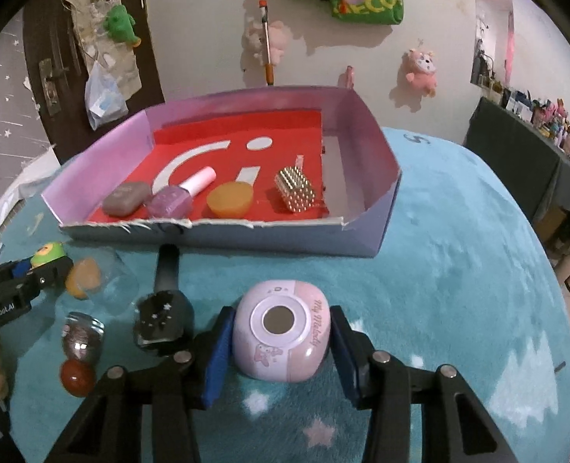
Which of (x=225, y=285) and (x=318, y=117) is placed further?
(x=318, y=117)

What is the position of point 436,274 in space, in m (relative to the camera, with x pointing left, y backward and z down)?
(-0.106, -0.140, 0.028)

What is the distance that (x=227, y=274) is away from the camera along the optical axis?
0.15 m

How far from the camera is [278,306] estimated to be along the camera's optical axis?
10.3cm

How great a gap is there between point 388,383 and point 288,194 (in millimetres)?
142

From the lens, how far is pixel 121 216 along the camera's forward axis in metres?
0.20

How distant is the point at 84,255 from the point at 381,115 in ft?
4.41

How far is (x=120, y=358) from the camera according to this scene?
4.25 inches

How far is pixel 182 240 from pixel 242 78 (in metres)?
1.24

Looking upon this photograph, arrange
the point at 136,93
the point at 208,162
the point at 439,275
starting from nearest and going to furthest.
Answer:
the point at 439,275 < the point at 208,162 < the point at 136,93

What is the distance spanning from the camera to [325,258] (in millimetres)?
156

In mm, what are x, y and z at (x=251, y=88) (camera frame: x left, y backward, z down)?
(43, -272, -191)

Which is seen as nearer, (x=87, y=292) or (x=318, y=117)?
(x=87, y=292)

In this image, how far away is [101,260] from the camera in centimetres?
12.7

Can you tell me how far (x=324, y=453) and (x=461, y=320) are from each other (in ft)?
0.37

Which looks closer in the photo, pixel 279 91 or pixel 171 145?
pixel 279 91

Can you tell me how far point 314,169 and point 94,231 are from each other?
0.703 ft

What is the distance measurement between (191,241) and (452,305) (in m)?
0.18

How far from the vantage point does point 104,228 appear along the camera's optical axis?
0.475ft

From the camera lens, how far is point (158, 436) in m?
0.04

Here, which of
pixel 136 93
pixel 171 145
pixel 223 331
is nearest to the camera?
pixel 223 331

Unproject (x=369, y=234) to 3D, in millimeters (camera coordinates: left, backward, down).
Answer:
(-50, -135, 1)

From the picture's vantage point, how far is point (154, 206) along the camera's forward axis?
17.8 centimetres
